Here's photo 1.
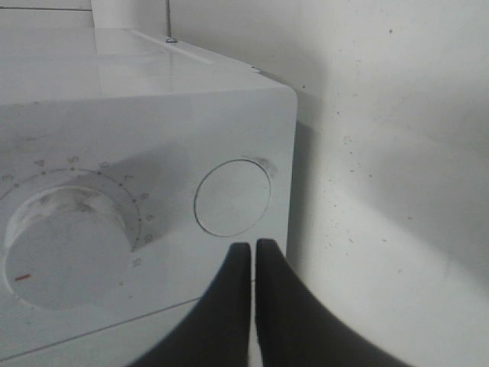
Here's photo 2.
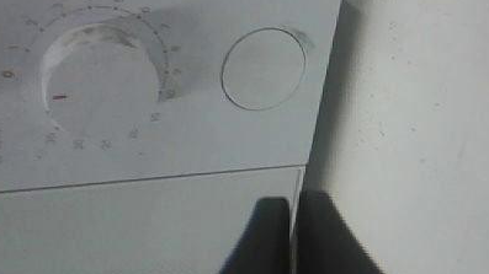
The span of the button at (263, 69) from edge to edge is 34 mm.
